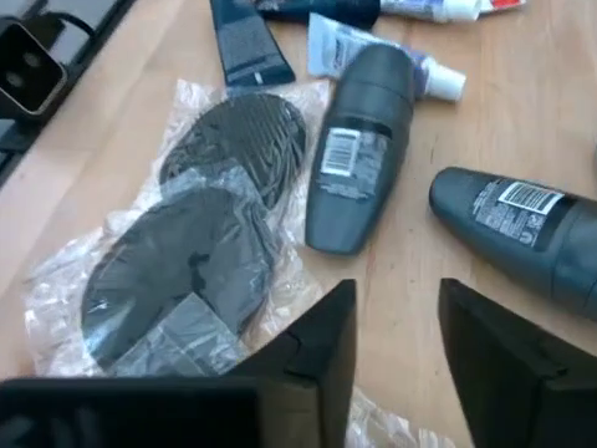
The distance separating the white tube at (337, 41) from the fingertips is 0.20 meters.
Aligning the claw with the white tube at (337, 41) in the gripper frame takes 0.02 meters to the left and 0.08 meters up.
